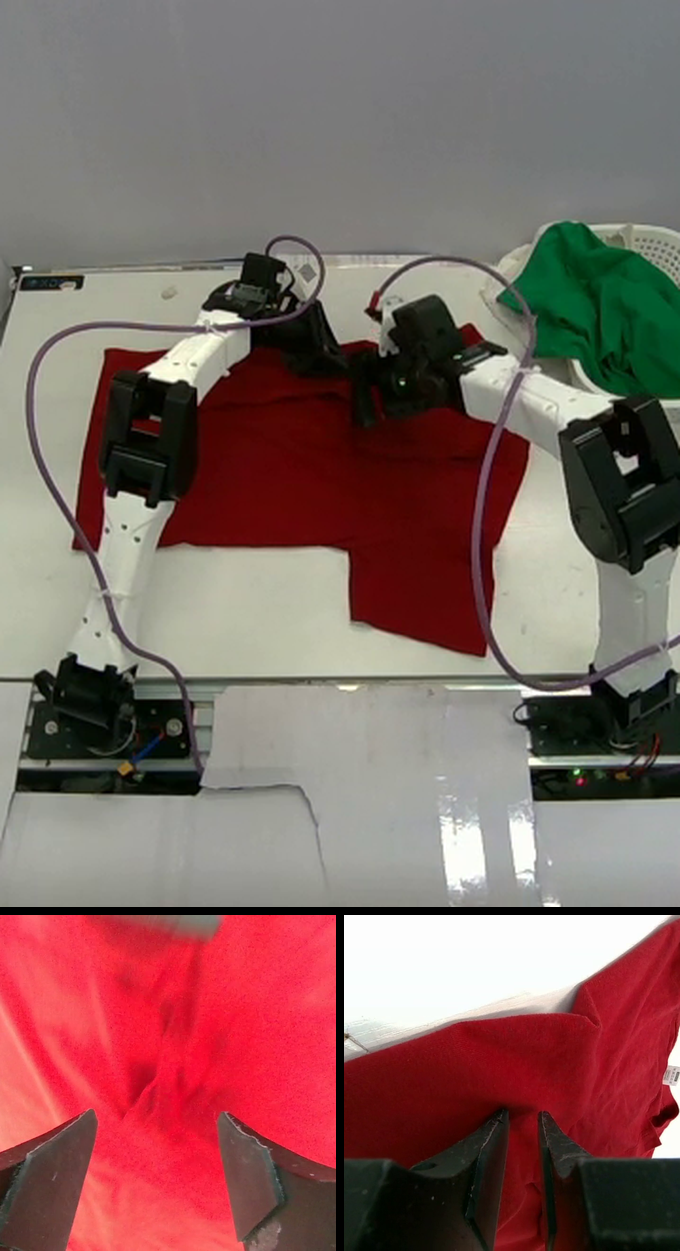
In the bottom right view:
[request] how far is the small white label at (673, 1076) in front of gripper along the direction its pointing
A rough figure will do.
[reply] 162 millimeters
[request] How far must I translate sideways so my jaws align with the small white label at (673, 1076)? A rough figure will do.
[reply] right: 195 millimeters
